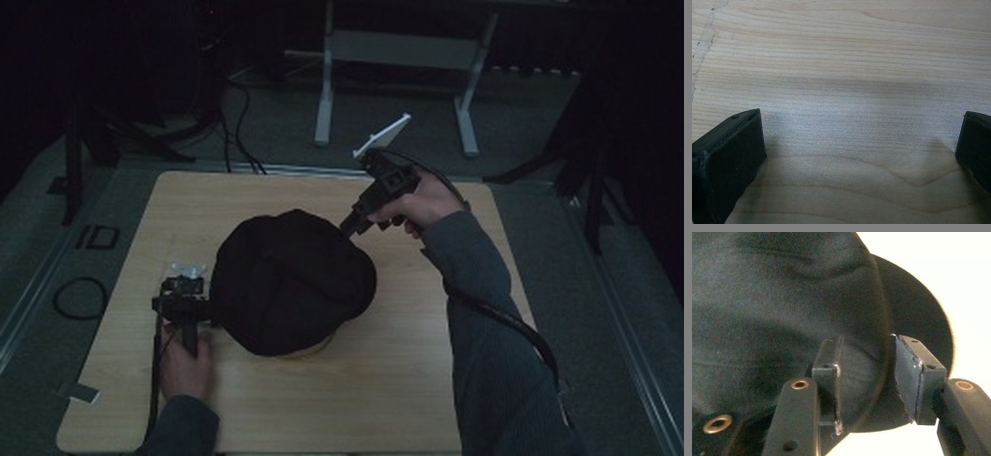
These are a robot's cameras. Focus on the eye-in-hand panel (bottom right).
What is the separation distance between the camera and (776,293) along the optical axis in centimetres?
18.9

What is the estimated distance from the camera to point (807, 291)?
19.0 centimetres

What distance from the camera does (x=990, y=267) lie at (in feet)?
0.760

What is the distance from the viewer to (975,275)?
23.8 centimetres

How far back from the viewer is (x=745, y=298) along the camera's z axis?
0.191m

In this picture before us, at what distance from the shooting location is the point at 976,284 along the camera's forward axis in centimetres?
23.8

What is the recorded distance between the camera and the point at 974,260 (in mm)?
237

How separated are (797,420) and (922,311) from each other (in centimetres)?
19.6

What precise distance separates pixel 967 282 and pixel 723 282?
0.884ft

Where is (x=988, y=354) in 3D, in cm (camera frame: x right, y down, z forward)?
(17.8, 1.2, 23.7)

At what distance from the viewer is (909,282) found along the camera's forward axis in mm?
219

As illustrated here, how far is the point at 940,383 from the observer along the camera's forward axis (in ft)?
0.248

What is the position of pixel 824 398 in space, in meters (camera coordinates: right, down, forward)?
(-0.007, 0.021, 0.079)

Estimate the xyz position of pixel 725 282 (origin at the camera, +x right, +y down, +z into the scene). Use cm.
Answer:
(-10.8, -5.8, 19.3)

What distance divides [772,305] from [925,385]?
0.157m
